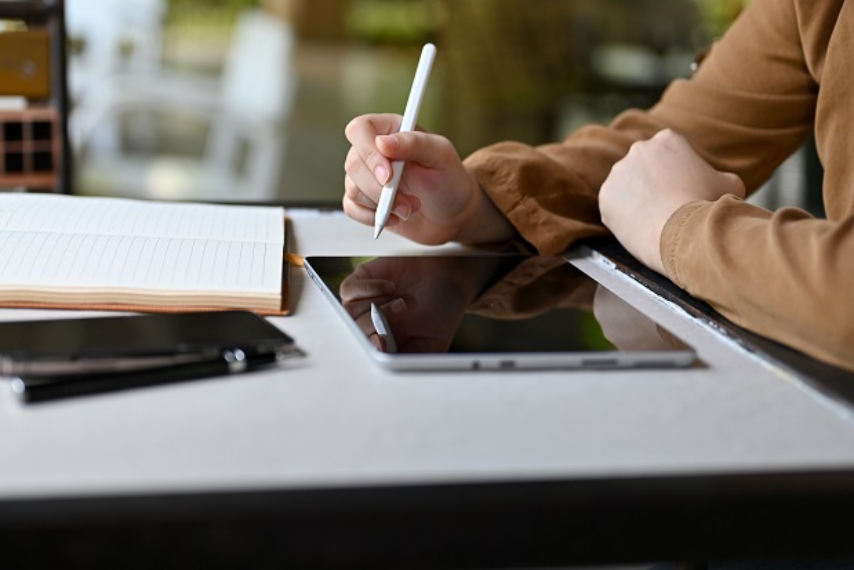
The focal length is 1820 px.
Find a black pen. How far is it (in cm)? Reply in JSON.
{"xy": [140, 377], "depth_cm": 88.2}
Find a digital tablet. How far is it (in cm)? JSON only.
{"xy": [490, 315], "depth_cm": 100.5}
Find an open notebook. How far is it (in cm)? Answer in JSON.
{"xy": [106, 257], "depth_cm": 105.5}
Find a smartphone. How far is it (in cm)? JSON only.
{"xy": [119, 341], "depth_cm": 90.6}
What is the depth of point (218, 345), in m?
0.908
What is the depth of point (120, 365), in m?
0.887
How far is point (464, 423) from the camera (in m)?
0.851
